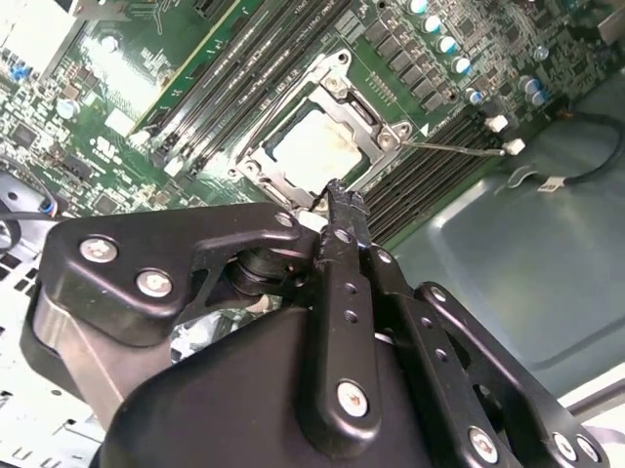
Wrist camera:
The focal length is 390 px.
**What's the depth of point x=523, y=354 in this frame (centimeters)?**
17 cm.

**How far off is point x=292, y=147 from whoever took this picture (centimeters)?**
23 cm.

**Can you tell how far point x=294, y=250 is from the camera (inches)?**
4 in.

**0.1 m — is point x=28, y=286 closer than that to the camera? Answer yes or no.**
No.

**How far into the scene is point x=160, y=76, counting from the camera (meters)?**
0.21 m.

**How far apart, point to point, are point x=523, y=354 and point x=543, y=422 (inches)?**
4 in.

